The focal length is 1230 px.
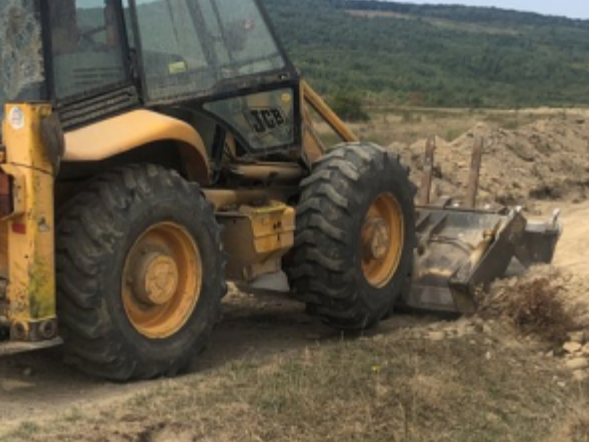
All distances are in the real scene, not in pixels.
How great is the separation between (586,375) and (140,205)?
2914 mm

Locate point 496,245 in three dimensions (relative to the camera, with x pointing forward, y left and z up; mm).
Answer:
(8787, -1417, -169)

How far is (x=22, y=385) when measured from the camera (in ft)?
22.6

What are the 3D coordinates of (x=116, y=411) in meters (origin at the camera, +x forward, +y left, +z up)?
(6.04, 0.88, -0.94)

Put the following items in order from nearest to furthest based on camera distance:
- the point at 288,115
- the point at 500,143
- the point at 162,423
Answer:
the point at 162,423
the point at 288,115
the point at 500,143

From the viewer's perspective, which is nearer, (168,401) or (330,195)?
(168,401)

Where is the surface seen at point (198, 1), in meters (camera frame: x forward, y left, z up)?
(7.52, 0.59, 1.35)

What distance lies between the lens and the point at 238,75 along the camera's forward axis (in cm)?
781

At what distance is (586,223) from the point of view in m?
15.3

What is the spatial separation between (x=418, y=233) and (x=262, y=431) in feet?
12.3

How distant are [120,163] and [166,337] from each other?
1.03 meters

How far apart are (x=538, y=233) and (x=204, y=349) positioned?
3290 millimetres

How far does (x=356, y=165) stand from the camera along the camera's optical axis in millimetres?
8245

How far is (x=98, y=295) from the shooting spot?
6419 millimetres

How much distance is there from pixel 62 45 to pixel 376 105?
42.8m

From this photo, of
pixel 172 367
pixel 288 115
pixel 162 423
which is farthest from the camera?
pixel 288 115

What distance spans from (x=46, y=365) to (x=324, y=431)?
2.08 meters

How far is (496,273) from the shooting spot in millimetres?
8904

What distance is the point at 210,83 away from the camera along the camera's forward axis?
757 centimetres

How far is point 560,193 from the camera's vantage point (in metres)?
17.5

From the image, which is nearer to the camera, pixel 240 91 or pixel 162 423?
pixel 162 423

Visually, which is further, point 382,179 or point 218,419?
point 382,179

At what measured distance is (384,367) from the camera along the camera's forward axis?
7162 mm
